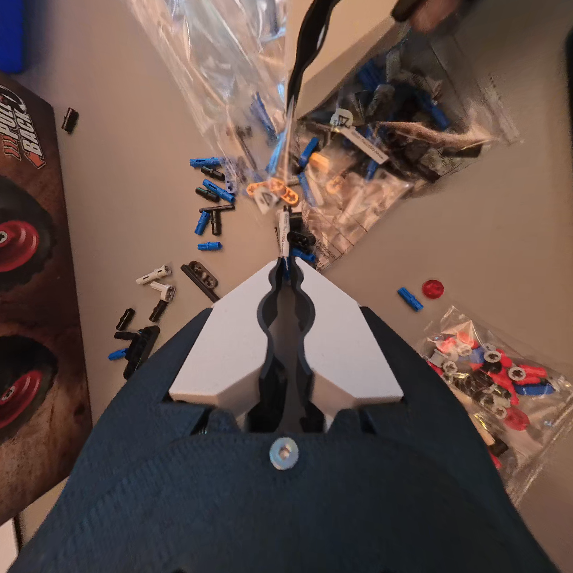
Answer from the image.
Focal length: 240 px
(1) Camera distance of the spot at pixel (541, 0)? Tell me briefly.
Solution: 13.4 centimeters, roughly.
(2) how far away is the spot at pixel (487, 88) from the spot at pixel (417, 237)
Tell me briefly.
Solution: Around 9.2 centimeters.
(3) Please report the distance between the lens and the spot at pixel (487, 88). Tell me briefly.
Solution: 13.8 centimeters.
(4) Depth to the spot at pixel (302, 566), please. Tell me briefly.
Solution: Approximately 3.6 centimeters.
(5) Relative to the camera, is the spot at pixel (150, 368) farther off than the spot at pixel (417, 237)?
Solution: no
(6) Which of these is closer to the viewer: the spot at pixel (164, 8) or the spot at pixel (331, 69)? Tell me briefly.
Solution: Going with the spot at pixel (331, 69).
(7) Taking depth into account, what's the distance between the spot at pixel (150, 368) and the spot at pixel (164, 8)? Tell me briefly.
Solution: About 24.3 centimeters, straight-line.
